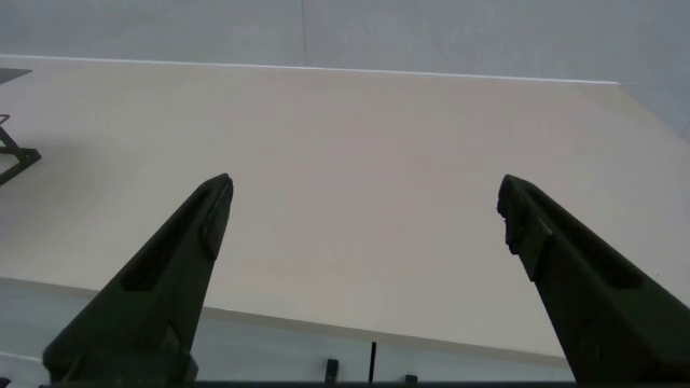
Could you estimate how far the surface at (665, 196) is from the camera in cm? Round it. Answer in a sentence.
The distance from the camera to the surface at (665, 196) is 37 centimeters.
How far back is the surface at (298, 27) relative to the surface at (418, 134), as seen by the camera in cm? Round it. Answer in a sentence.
Depth-wise, the surface at (298, 27) exceeds the surface at (418, 134) by 22 centimeters.
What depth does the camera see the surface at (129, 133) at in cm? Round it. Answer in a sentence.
From the viewpoint of this photo, the surface at (129, 133) is 47 centimeters away.
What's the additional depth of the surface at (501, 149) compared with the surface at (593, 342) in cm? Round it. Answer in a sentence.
From the camera, the surface at (501, 149) is more distant than the surface at (593, 342) by 35 centimeters.
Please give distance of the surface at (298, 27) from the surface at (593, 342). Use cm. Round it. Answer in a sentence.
Measured point to point, the surface at (298, 27) and the surface at (593, 342) are 71 centimeters apart.
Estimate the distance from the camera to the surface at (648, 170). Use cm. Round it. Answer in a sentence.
The picture puts the surface at (648, 170) at a depth of 39 centimeters.
